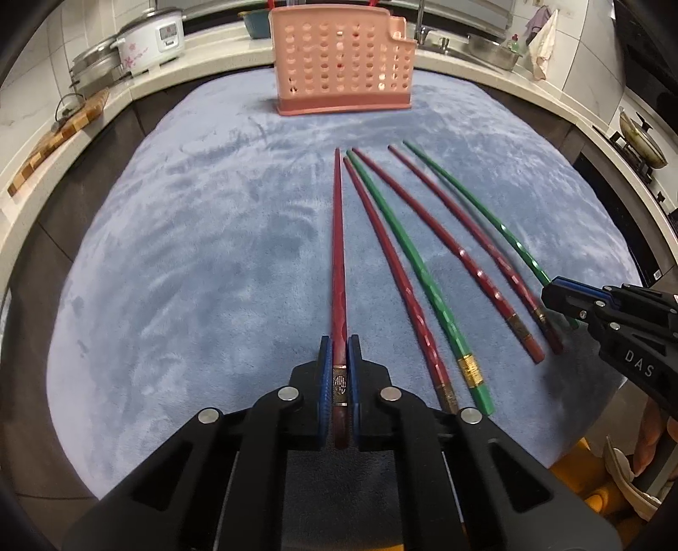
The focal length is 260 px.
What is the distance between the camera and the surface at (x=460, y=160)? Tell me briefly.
Roughly 23.8 centimetres.
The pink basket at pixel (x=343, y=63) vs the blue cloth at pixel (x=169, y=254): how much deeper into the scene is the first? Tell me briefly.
Roughly 7.5 centimetres farther from the camera.
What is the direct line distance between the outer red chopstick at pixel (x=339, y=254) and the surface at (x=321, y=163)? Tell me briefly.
It comes to 10.2 centimetres.
